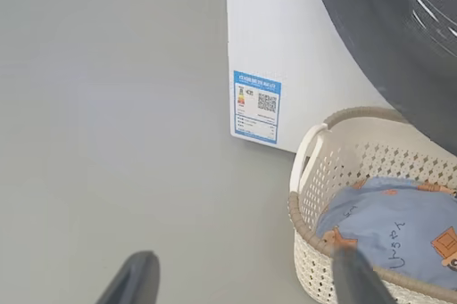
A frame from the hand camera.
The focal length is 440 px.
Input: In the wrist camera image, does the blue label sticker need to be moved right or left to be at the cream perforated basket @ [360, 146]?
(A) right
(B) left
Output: (A)
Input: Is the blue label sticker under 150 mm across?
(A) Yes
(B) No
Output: (A)
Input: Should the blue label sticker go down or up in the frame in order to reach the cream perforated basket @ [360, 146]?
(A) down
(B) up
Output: (A)
